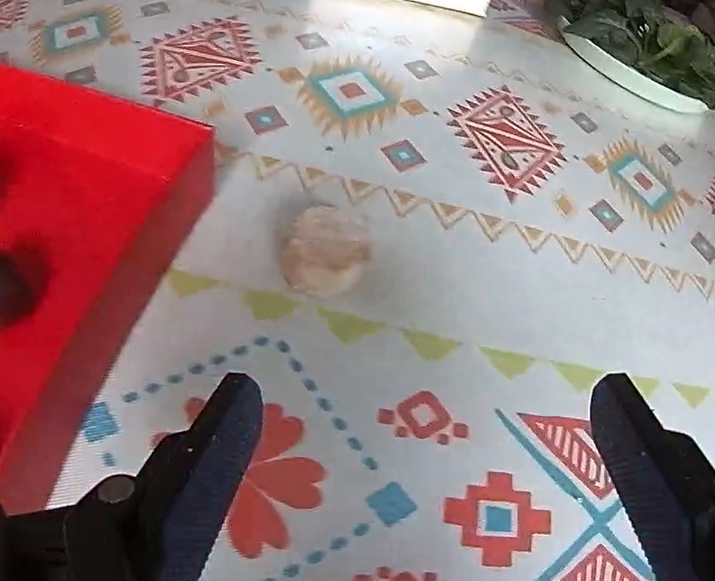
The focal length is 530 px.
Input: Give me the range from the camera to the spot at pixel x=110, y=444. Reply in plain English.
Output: From the viewpoint of this photo, the spot at pixel x=110, y=444 is 14.5 centimetres away.
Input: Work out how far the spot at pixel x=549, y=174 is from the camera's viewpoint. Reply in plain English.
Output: Along the camera's viewing axis, the spot at pixel x=549, y=174 is 25.9 centimetres out.
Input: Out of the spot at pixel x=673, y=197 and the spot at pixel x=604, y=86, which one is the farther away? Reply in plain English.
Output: Ranking the spot at pixel x=673, y=197 and the spot at pixel x=604, y=86 by depth, the farther comes out as the spot at pixel x=604, y=86.
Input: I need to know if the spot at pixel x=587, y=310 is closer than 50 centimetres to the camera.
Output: Yes
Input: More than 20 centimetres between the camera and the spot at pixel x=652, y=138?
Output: Yes
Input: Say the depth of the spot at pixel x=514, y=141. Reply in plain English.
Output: From the lens, the spot at pixel x=514, y=141 is about 27.0 centimetres away.
